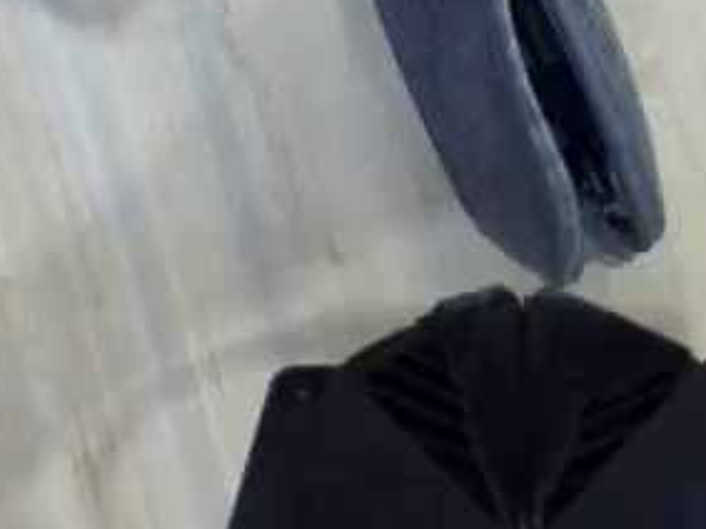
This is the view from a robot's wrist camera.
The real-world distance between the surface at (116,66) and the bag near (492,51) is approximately 17.9cm.
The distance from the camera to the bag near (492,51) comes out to 32.7cm.
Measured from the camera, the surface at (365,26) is 41.3cm away.
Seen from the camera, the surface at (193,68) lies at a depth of 41.9cm.
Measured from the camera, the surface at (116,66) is 42.1cm away.
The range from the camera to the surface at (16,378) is 42.7cm.
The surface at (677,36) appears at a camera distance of 40.3cm.
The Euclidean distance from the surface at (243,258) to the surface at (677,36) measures 22.2cm.
